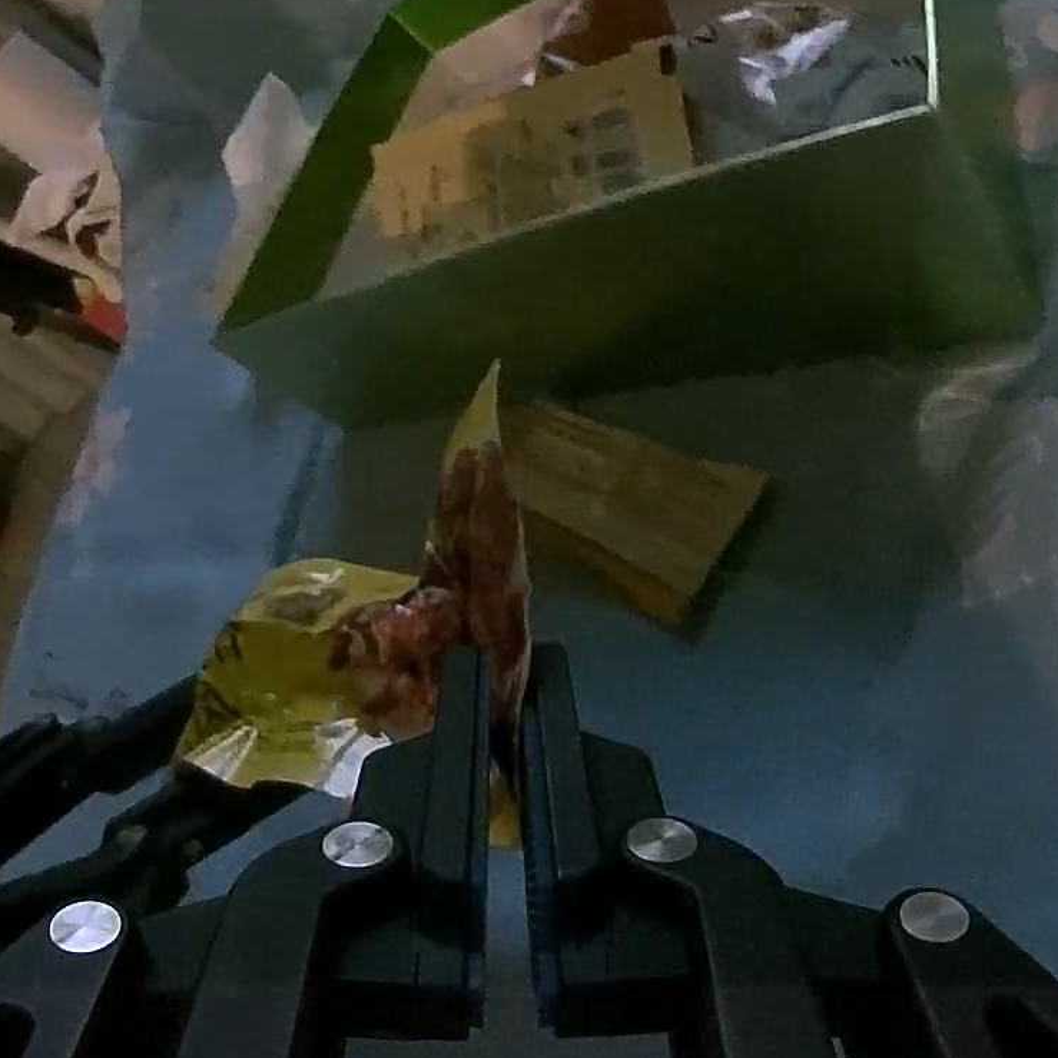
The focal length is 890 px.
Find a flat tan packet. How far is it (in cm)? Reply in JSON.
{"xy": [632, 510], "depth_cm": 21.9}
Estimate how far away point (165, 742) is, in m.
0.212
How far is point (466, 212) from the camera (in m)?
0.276
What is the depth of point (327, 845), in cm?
7.8
